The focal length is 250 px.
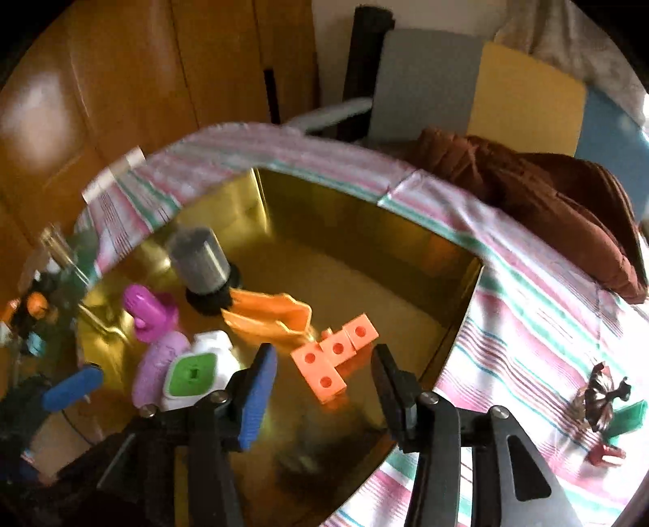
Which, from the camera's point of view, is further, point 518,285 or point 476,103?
point 476,103

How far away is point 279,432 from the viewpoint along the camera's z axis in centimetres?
15.0

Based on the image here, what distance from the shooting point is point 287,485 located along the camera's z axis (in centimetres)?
12.5

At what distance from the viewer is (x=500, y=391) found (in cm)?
14.9

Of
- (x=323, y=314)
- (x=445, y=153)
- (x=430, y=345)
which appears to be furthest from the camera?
(x=445, y=153)

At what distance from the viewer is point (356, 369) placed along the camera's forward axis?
17.5 cm

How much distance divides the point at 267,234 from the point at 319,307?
0.377ft

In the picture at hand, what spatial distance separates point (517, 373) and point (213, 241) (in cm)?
27.8

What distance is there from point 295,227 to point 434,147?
0.26 m

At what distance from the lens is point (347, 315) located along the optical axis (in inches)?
8.05

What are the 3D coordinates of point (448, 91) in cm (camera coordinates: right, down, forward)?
(41.6, -63.9, 56.4)

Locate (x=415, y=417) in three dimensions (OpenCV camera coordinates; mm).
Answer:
(31, 45, 71)

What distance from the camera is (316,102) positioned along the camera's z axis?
1159 mm

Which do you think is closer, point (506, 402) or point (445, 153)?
point (506, 402)

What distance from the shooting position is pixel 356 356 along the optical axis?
181mm

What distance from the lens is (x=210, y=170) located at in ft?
1.36

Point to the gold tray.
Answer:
[467,292]
